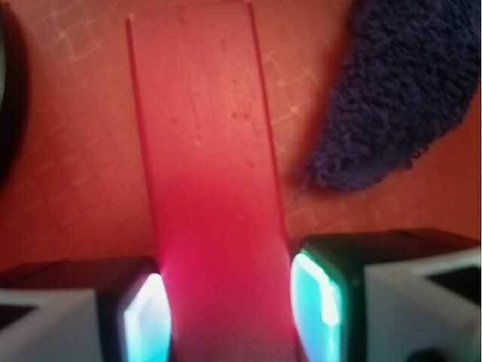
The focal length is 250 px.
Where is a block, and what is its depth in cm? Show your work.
Position in the image: (206, 173)
Opposite edges: (150, 197), (276, 179)
Apparent size = sqrt((276 - 150)^2 + (197 - 179)^2) = 127 px
Actual size: about 3.2 cm
Depth = focal length * actual size / apparent size = 250 * 3.2 / 127 = 6.3 cm
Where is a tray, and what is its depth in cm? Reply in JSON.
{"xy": [67, 188], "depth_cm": 6.5}
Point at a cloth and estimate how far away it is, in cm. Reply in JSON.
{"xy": [398, 98], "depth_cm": 5.3}
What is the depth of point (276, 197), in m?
0.063
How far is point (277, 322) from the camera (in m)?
0.062
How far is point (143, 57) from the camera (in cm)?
6.2
